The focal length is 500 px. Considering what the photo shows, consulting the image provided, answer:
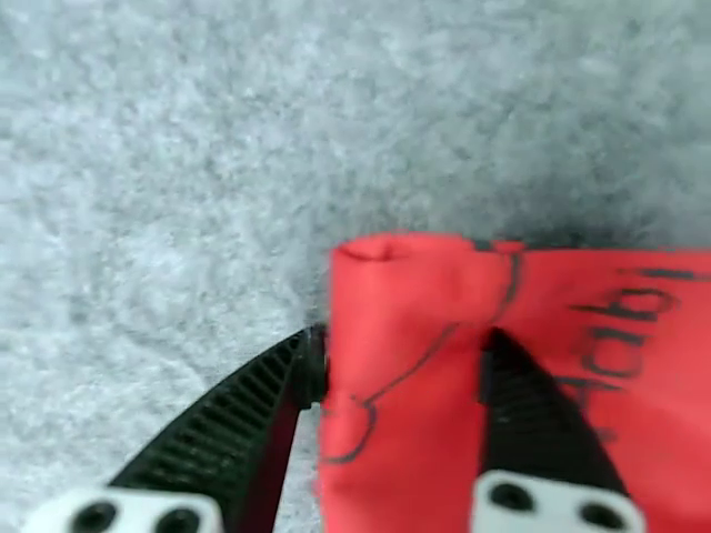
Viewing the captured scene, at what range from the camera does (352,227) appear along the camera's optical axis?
11.3 centimetres

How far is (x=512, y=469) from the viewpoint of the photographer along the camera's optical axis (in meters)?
0.081

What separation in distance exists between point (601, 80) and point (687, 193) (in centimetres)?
3.4

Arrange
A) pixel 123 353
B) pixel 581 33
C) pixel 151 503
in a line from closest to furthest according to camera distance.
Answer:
pixel 151 503
pixel 581 33
pixel 123 353

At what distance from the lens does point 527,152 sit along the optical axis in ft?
0.350

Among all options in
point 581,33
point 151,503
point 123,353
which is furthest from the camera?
point 123,353

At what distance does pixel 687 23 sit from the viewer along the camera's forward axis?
0.096 metres

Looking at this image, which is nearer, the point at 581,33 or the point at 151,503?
the point at 151,503

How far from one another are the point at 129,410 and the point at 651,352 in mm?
130

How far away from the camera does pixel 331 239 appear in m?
0.114

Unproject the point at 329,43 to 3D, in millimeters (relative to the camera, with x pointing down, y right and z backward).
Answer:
(-41, -3, -97)

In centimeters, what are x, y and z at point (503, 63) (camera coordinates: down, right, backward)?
(-3.8, 3.1, -9.9)

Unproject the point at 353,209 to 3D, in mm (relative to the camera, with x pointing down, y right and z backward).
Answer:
(-11, 2, -111)

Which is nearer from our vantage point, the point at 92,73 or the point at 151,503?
the point at 151,503

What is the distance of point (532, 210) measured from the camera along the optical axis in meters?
0.112

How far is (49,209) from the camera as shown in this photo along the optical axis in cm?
10.9

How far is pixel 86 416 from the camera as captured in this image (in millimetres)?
135

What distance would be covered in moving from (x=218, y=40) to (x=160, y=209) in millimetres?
37

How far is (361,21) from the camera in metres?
0.096

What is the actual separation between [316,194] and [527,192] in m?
0.046

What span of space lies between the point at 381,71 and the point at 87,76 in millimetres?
57

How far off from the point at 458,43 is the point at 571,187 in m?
0.040

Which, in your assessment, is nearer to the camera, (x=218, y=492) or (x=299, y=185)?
(x=218, y=492)
